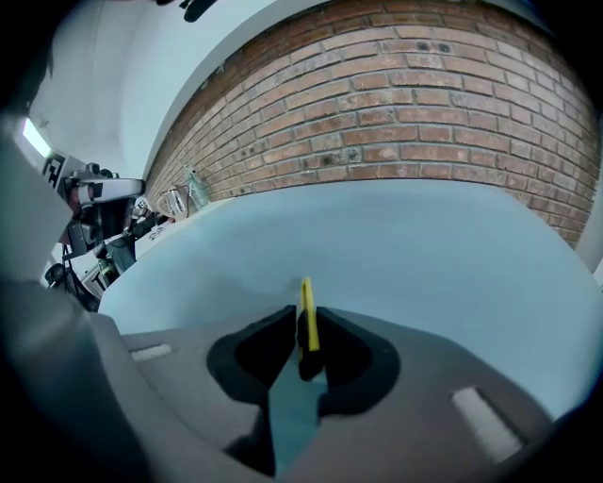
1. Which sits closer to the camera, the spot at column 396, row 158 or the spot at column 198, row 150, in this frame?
The spot at column 396, row 158
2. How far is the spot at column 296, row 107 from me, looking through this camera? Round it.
0.39 meters
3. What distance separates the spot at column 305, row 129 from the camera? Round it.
0.43 meters
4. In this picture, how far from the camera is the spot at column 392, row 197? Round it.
0.29 meters
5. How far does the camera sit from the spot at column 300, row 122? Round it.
0.42 meters
